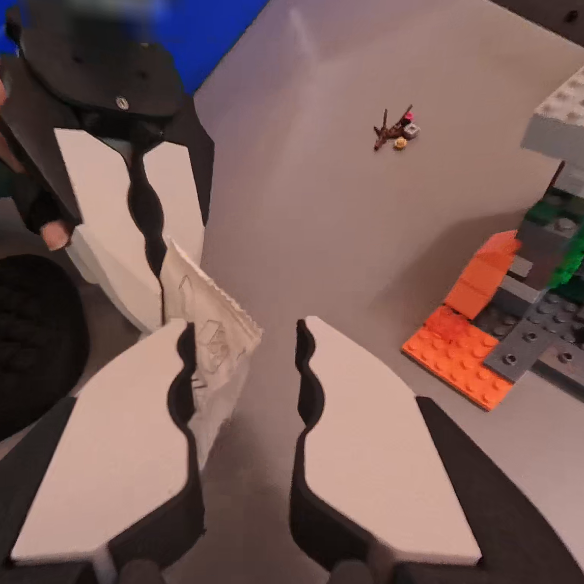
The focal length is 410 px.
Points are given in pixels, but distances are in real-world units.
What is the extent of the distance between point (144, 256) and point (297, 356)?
90 mm

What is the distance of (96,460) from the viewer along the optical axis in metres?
0.070

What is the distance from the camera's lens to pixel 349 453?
0.077m

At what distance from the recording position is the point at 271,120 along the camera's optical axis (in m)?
0.350

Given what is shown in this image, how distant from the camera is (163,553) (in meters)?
0.064

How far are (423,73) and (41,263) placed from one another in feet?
1.048

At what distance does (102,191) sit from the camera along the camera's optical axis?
172 mm

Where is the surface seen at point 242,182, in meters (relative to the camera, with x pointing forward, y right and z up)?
(0.307, -0.038, 0.076)

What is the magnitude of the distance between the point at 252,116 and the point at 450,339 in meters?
0.247

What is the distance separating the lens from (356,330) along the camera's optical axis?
223mm

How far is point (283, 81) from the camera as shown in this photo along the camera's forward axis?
0.382 meters

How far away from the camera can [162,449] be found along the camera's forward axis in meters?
0.074

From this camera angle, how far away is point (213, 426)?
0.160 meters

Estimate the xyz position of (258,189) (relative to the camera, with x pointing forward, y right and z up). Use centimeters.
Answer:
(30.1, -2.6, 7.0)

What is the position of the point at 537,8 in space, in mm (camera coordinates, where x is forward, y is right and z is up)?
(398, 194, 225)
